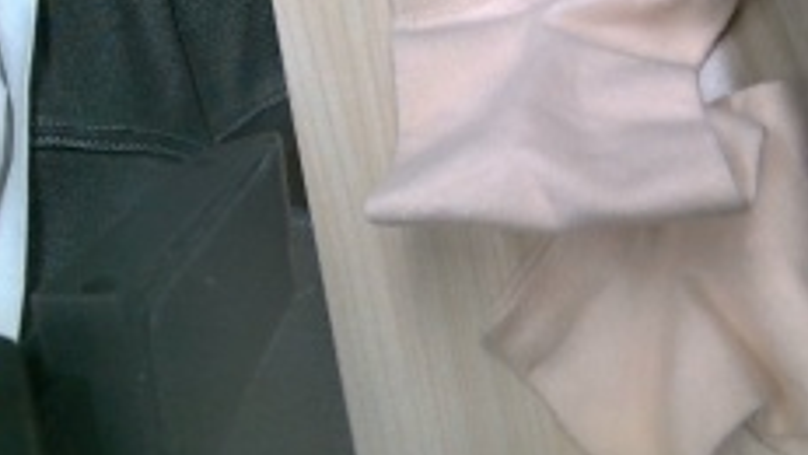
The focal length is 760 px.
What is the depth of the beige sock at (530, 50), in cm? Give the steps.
Physical span: about 8.8 cm
Edges: (393, 50), (708, 50)
Span in the image = 708 - 393 = 315 px
Distance = focal length * physical span / span in the image = 760 * 8.8 / 315 = 21.2 cm
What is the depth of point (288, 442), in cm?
25.4
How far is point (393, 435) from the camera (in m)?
0.195
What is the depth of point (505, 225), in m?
0.161
